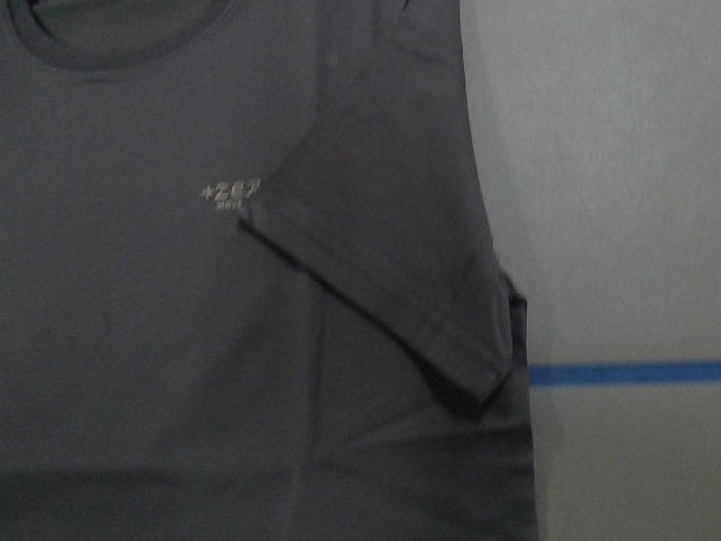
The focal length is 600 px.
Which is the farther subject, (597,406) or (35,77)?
(35,77)

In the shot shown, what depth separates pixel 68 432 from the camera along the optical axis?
1.055ft

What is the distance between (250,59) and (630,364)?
28.0cm

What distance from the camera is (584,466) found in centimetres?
26.3

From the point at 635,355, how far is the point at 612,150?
10.5cm

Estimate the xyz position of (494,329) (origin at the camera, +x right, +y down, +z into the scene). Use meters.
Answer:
(0.064, 0.028, 0.287)

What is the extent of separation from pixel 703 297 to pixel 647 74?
12.3 centimetres

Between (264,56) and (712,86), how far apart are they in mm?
254

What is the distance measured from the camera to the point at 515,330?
0.288 metres

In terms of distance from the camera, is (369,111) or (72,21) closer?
(369,111)

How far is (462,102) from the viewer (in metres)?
0.333

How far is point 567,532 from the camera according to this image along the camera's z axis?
0.841 feet

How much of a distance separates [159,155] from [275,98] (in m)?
0.079

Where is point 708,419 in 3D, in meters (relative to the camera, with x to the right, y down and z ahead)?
(0.149, 0.064, 0.258)

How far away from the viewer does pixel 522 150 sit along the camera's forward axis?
0.318 metres

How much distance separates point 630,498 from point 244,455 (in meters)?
0.176

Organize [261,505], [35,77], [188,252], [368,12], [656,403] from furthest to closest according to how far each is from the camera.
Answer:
1. [35,77]
2. [368,12]
3. [188,252]
4. [261,505]
5. [656,403]

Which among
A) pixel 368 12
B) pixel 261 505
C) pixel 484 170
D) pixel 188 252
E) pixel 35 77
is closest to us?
pixel 261 505

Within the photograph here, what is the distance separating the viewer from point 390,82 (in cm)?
34.8

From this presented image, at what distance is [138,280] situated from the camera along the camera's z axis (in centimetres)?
34.2

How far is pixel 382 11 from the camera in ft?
1.201

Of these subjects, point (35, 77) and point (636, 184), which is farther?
point (35, 77)

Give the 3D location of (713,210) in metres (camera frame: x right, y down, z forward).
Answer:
(0.169, -0.029, 0.285)
